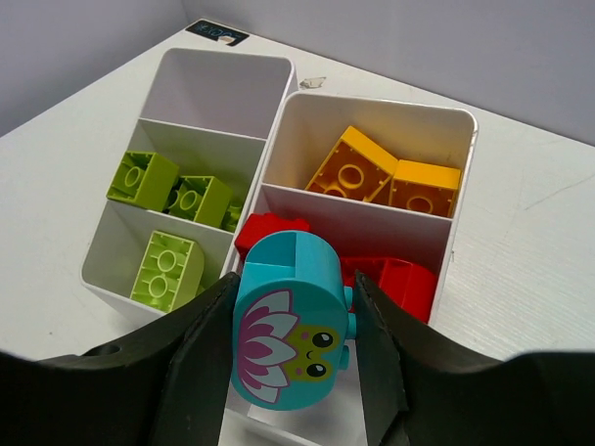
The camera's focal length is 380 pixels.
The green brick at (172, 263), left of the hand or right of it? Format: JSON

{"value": "left"}

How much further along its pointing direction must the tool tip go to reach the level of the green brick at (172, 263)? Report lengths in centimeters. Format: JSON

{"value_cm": 5.4}

